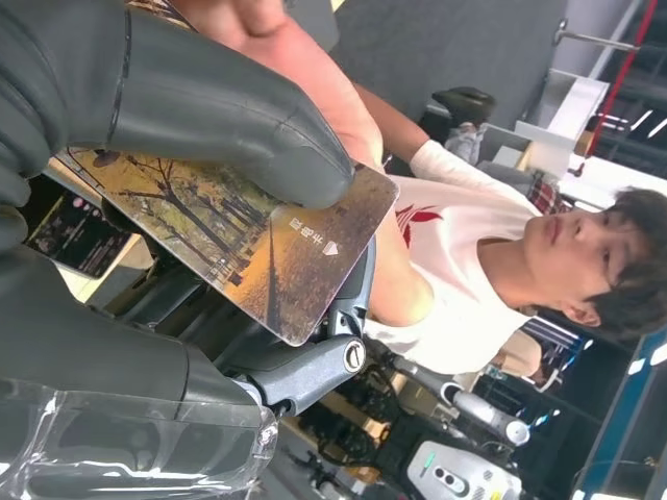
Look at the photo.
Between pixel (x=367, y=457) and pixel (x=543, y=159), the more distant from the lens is pixel (x=543, y=159).
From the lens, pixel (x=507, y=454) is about 1.69 metres away.
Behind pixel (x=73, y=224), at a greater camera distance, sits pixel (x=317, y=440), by 1.45 metres.
